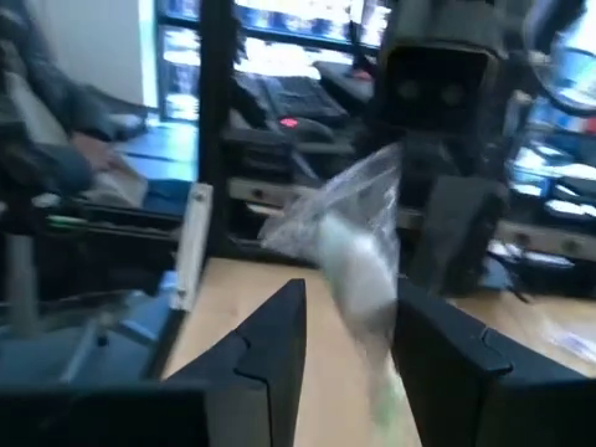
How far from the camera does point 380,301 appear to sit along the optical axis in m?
0.098

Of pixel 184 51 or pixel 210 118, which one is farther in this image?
pixel 184 51

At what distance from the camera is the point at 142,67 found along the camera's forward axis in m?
3.238

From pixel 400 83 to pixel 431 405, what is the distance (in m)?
0.134

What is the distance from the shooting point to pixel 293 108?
933mm

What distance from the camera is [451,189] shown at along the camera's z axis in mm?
158

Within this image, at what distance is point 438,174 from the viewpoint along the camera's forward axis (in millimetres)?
169

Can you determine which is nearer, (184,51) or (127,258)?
(127,258)

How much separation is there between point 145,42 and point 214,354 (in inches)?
142.58

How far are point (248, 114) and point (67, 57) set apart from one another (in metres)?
3.429

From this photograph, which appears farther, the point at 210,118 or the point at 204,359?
the point at 210,118

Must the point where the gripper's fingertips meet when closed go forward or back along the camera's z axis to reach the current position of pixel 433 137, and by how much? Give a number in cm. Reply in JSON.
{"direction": "forward", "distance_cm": 7.3}

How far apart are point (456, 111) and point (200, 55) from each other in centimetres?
32.6

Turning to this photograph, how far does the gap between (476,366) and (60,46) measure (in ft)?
12.592

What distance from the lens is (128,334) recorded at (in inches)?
54.38

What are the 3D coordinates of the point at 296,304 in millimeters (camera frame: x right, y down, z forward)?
(0, 17, 86)

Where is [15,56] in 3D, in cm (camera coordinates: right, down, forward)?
(-69.6, -41.2, 100.4)

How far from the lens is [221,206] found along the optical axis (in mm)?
515

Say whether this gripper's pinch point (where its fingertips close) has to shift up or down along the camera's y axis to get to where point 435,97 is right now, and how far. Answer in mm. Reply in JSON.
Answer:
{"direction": "up", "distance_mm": 72}

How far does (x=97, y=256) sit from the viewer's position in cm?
101.6

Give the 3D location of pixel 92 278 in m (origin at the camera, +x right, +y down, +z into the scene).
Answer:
(-0.518, 0.140, 1.028)

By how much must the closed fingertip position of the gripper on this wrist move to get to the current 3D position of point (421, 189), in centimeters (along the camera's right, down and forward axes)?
(3.9, -3.3, 6.3)

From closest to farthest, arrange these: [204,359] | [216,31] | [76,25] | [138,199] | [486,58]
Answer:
[204,359] → [486,58] → [216,31] → [138,199] → [76,25]

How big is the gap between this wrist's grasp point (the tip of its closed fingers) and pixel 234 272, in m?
0.432

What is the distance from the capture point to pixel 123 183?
3.737 feet

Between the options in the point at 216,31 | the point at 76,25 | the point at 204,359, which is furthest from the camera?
the point at 76,25

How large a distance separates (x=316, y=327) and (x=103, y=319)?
0.829m
